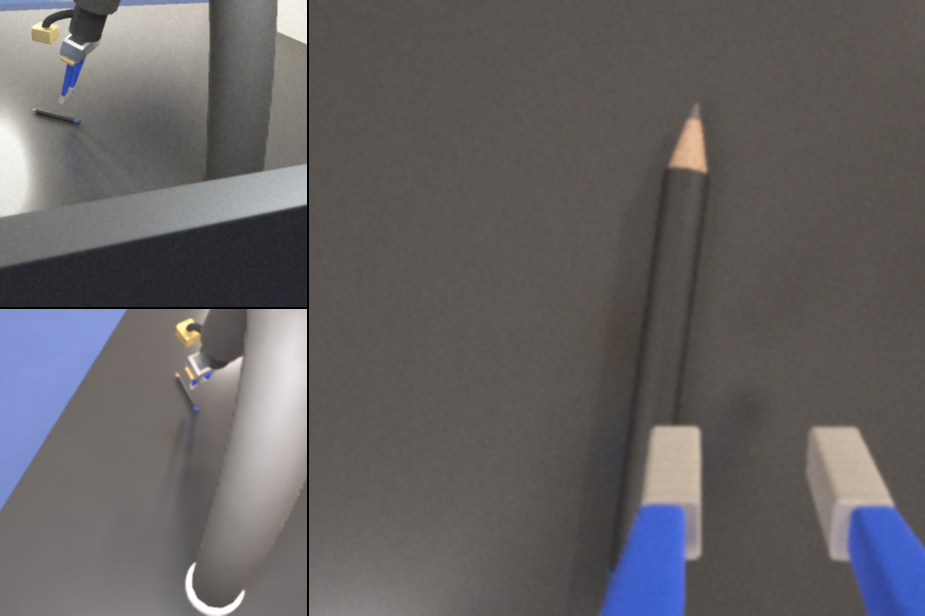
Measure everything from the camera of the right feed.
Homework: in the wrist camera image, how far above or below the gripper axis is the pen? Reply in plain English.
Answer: Estimate: 0.014m up.
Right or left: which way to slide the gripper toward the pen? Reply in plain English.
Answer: Confirmed: left.
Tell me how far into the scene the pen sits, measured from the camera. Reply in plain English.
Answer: I'd say 0.136m.
